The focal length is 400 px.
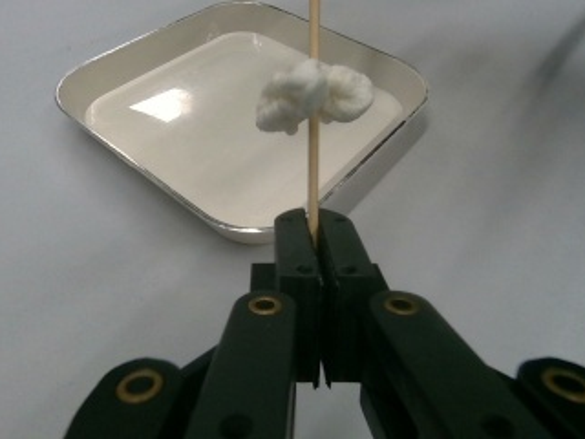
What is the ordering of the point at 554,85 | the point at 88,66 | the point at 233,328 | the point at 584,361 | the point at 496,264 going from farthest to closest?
the point at 554,85, the point at 88,66, the point at 496,264, the point at 584,361, the point at 233,328

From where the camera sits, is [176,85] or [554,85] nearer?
[176,85]

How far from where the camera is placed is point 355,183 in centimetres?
18.9

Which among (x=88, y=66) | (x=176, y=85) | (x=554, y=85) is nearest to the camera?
(x=88, y=66)

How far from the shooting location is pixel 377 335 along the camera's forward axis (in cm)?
6.7

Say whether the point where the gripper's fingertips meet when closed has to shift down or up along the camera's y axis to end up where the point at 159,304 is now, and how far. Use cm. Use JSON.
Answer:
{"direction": "down", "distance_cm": 2.4}

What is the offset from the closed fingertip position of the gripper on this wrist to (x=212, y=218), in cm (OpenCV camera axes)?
(-3.2, -0.8, 3.1)

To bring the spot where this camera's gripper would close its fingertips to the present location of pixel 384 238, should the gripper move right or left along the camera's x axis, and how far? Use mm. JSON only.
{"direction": "right", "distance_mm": 36}

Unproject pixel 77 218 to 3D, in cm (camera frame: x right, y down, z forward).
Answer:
(-9.1, 0.0, 16.3)

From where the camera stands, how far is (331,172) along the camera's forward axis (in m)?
0.190

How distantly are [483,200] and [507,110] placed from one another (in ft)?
0.262

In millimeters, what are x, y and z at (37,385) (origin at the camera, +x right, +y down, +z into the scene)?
(-82, 53, 122)

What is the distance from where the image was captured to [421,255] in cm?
16.7

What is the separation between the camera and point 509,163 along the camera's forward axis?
0.207 m

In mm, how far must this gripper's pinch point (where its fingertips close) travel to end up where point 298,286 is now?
37

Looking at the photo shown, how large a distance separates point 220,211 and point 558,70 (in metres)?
0.246

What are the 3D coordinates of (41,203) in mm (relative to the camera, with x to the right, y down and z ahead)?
(-110, -7, 166)

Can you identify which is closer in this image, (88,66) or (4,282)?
(4,282)

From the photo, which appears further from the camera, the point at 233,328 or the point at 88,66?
the point at 88,66

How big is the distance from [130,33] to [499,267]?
0.258m

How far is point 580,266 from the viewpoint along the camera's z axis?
0.170 m

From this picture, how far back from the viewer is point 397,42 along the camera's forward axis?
277 millimetres

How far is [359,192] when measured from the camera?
0.186 m

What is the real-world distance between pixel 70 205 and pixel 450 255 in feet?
0.536

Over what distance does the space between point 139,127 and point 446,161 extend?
15.6cm

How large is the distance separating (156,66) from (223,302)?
0.159 m

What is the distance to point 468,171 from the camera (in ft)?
0.661
